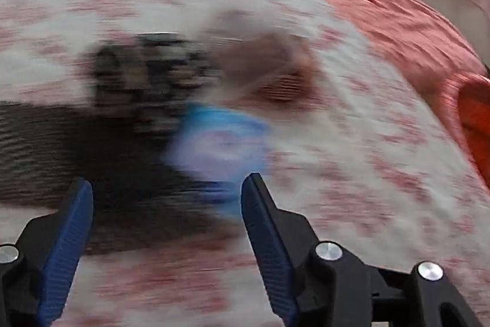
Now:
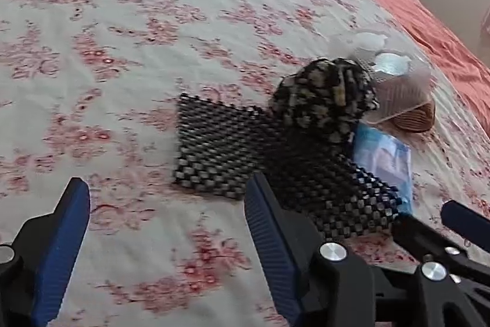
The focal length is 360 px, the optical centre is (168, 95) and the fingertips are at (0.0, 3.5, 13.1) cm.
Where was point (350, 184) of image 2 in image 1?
[149, 181]
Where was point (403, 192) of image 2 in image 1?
[235, 184]
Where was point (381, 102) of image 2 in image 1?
[227, 74]
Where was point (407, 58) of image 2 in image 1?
[284, 17]
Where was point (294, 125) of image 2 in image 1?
[99, 117]
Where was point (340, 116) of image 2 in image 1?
[141, 102]
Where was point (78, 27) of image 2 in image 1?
out of view
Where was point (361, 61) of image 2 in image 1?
[205, 31]
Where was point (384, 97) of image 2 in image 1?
[235, 67]
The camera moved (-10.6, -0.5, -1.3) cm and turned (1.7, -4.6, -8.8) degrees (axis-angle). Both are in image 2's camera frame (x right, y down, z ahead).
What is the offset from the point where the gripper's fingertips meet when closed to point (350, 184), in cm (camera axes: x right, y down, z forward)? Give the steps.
In image 1: (149, 181)
Lens distortion: too large to triangulate
Depth by eye ≈ 19.0 cm
Right of the camera ≈ 10.9 cm
Down from the camera ≈ 5.3 cm
Offset = (right, down, depth) − fingertips = (10.9, 5.3, 19.0) − (0.0, 3.5, 13.1) = (10.9, 1.8, 5.9) cm
Is that point where the fingertips would close? no
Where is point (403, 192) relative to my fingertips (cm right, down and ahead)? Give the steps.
In image 1: (235, 184)
Lens distortion: too large to triangulate
Depth by eye ≈ 18.9 cm
Right of the camera ≈ 15.2 cm
Down from the camera ≈ 6.2 cm
Offset = (right, down, depth) − fingertips = (15.2, 6.2, 18.9) − (0.0, 3.5, 13.1) = (15.2, 2.7, 5.8) cm
Is that point where the fingertips would close? no
